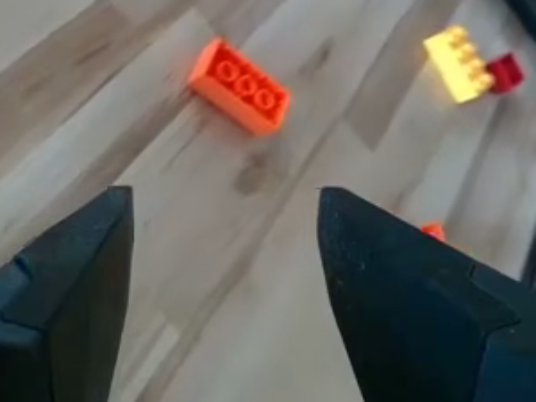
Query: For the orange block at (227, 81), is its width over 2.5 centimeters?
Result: Yep
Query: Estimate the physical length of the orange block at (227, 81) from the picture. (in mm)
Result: 70 millimeters end to end.
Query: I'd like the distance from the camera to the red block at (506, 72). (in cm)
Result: The camera is 54 centimeters from the red block at (506, 72).
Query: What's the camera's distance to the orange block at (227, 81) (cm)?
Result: I'd say 37 centimeters.
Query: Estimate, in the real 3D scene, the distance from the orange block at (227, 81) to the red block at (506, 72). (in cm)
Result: My estimate is 32 centimeters.
